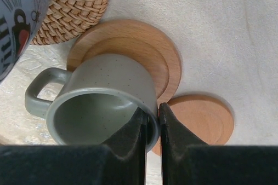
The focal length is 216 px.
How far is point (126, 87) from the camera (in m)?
0.118
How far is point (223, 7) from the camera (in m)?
0.150
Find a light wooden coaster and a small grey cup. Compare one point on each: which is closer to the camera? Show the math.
Light wooden coaster: at (143, 50), depth ≈ 15.8 cm
Small grey cup: at (108, 83), depth ≈ 11.6 cm
Depths: 11.6 < 15.8
Closer to the camera: small grey cup
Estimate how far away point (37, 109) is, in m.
0.133
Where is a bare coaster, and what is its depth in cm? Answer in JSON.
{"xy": [204, 119], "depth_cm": 20.6}
